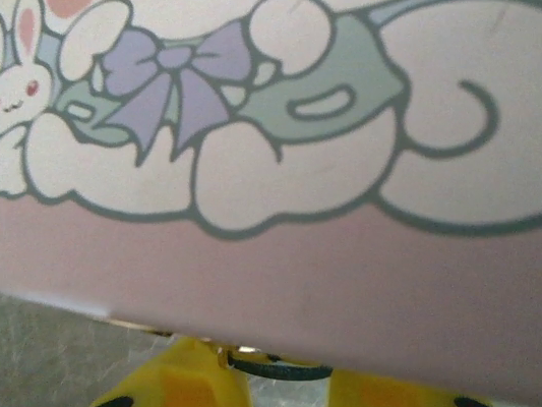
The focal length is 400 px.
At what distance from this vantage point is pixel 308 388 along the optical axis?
0.150 meters

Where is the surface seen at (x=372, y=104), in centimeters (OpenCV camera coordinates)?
(1.4, -1.3, 5.3)

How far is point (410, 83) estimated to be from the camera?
0.051m

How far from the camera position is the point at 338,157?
0.054 m

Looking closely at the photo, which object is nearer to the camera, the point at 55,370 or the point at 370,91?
the point at 370,91

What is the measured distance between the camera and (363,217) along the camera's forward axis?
51mm

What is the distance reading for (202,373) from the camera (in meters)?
0.072

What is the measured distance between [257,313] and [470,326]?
2.7cm

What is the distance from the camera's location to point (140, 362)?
0.183 metres

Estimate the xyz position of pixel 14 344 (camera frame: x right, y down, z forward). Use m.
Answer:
(-0.137, 0.076, 0.219)

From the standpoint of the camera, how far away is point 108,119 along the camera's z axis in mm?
75

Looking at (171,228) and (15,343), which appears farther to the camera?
(15,343)

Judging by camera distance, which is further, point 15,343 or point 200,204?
point 15,343

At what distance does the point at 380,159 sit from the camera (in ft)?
0.169

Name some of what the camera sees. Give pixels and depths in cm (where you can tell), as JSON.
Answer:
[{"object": "tin", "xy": [298, 115], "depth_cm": 5.7}, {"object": "padlock", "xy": [279, 370]}]

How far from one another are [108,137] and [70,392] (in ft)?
0.596

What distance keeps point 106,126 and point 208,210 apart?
29 millimetres

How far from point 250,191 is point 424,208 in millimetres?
24
